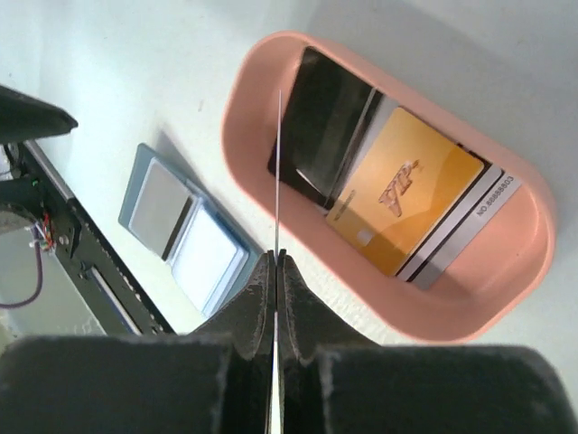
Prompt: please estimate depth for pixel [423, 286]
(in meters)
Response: 0.231 m.

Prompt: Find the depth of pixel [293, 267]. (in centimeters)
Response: 12.7 cm.

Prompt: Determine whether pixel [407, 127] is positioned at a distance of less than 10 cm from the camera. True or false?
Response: False.

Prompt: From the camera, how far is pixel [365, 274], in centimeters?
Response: 23.3 cm.

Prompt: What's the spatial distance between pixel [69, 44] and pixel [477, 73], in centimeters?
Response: 42.6 cm.

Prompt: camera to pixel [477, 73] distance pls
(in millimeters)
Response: 196 mm.

